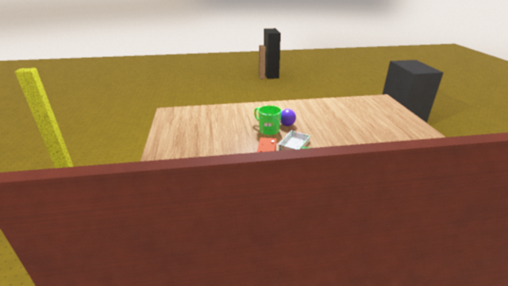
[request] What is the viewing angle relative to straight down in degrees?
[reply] 59
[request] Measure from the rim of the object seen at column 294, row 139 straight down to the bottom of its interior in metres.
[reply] 0.019
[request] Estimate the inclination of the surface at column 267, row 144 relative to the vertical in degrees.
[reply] 89
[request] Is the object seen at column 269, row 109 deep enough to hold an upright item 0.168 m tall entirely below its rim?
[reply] No
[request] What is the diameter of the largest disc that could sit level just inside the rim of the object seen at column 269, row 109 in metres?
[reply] 0.082
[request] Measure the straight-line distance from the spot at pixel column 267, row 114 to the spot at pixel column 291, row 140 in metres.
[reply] 0.151
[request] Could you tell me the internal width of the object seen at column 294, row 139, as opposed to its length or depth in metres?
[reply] 0.068
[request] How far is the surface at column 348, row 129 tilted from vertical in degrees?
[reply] 90
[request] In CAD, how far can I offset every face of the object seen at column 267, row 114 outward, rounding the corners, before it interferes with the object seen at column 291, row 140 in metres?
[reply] 0.050
